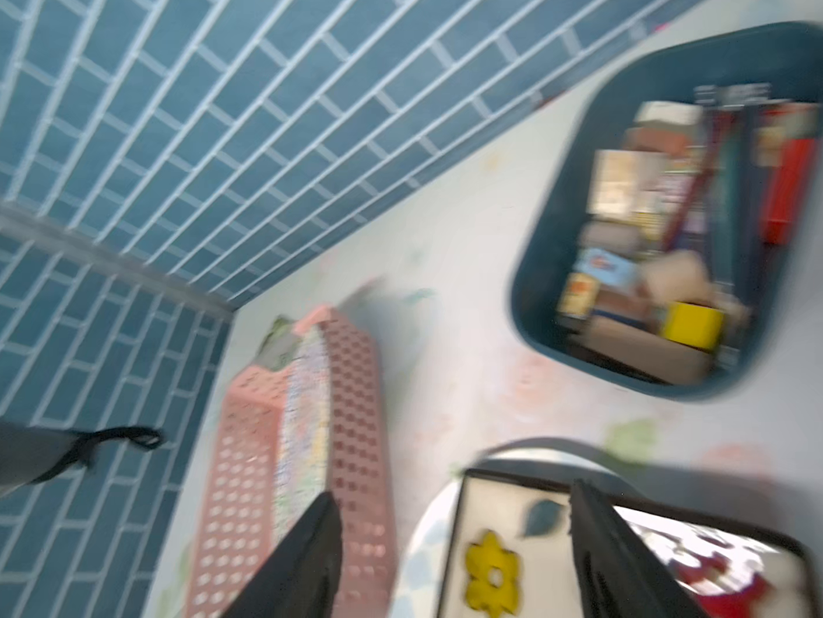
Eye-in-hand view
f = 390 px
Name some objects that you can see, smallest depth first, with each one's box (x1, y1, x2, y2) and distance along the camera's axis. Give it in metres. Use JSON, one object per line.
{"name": "yellow block", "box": [662, 302, 723, 351], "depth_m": 0.243}
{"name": "wooden block", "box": [581, 316, 712, 385], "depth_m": 0.248}
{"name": "yellow flower", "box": [465, 530, 520, 618], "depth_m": 0.258}
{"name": "pink plastic basket", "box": [185, 308, 397, 618], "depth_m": 0.438}

